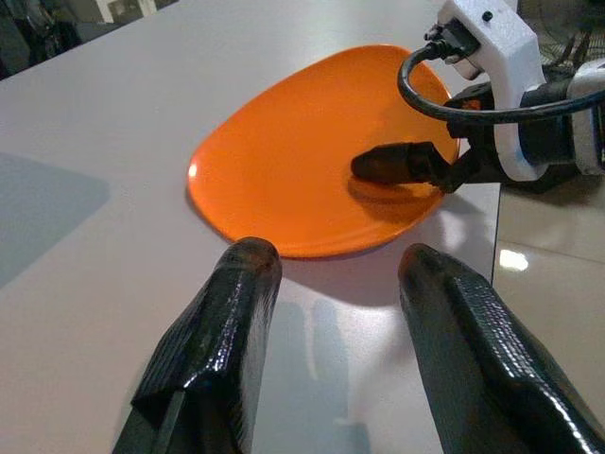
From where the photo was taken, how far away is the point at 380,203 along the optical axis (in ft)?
0.909

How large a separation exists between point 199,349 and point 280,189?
0.870ft

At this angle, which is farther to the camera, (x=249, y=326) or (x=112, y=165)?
(x=112, y=165)

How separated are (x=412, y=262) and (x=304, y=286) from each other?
0.168m

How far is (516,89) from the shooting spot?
0.200m

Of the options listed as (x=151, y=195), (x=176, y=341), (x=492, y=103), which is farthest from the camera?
(x=151, y=195)

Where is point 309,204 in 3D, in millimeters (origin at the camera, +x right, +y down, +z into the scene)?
(3, -17, 301)

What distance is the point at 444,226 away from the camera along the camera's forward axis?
28.7cm

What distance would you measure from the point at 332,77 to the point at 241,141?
0.345ft

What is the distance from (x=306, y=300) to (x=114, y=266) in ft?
0.486

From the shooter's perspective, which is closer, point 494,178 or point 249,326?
point 249,326

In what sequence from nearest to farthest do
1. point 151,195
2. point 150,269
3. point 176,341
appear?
1. point 176,341
2. point 150,269
3. point 151,195

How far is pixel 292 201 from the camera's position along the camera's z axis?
309 millimetres

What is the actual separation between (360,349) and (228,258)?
0.523 ft

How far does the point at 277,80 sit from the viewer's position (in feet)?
1.595

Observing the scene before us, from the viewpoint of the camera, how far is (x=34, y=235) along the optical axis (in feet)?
1.047

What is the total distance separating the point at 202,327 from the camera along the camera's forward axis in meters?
0.064

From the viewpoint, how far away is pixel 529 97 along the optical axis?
0.200m

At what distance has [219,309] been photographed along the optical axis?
0.067 m

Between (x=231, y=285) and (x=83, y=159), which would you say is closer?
(x=231, y=285)

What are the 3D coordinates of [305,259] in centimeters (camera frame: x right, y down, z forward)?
(0.0, 2.3, 27.2)

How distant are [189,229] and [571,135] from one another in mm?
257

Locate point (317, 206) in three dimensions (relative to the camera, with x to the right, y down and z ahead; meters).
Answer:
(0.008, -0.015, 0.298)
